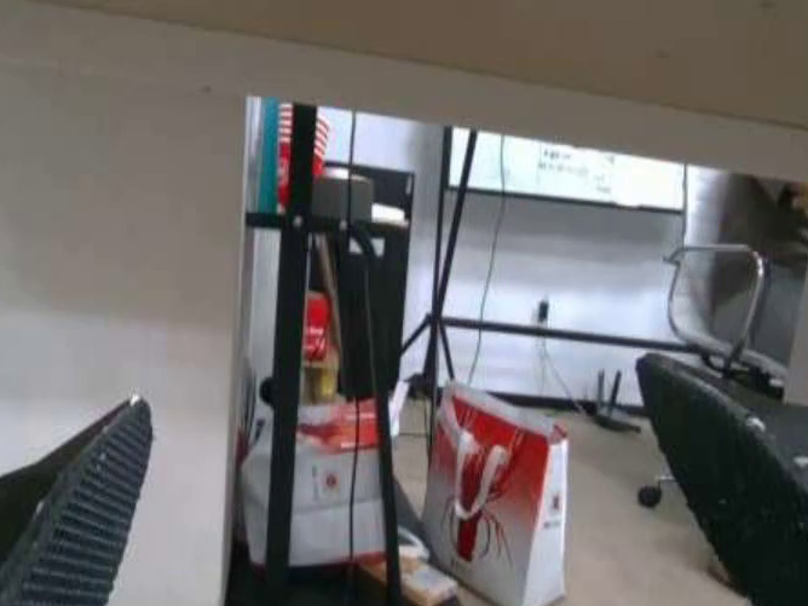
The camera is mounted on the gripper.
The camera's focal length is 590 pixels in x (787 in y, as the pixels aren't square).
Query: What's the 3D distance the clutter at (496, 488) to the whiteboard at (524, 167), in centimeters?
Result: about 168.0 centimeters
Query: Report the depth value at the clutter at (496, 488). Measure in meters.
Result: about 1.220 meters
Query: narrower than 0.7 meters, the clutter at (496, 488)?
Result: yes
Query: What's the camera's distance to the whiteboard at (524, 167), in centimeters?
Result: about 259.6 centimeters
